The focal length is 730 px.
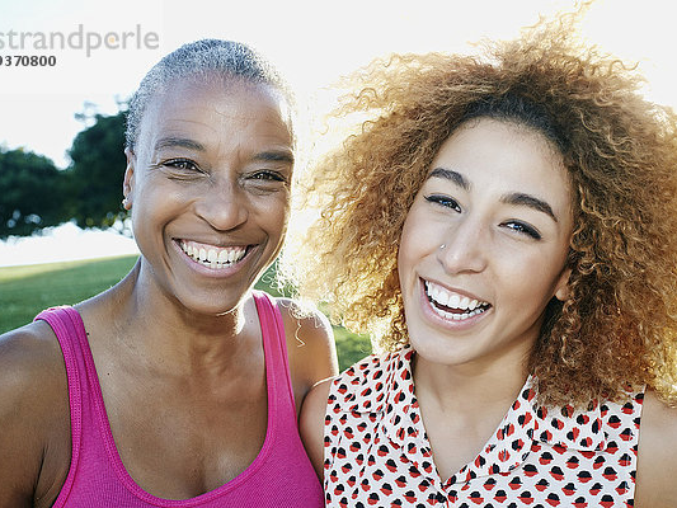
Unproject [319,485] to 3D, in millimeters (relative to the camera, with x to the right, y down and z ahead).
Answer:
(-87, 1064, 3362)

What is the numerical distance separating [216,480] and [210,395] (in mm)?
384

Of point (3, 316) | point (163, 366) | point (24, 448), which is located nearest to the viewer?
point (24, 448)

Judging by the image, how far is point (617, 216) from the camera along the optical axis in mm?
2933

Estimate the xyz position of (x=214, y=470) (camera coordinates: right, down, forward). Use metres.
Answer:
(-0.54, 0.93, 3.16)

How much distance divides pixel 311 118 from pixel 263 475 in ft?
5.44

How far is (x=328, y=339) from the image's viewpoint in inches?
153

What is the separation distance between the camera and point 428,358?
2.87m

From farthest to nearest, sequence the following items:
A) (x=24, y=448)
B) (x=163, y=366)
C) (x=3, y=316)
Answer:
(x=3, y=316), (x=163, y=366), (x=24, y=448)

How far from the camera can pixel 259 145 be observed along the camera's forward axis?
2.97m

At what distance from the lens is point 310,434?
11.2 ft

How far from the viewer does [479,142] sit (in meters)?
2.86

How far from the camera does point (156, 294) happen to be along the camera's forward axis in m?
3.19

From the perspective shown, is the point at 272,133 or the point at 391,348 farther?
the point at 391,348

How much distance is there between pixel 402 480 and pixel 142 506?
1036mm

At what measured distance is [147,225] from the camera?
3006mm

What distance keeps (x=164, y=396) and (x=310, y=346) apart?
855 mm

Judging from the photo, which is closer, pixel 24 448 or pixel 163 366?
pixel 24 448

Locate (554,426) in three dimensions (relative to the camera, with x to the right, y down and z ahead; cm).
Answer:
(85, 68, 288)

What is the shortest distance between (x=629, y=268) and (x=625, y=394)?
1.68 ft

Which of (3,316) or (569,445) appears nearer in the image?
(569,445)

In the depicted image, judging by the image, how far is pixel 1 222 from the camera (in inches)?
1556

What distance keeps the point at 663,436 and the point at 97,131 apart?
117 feet
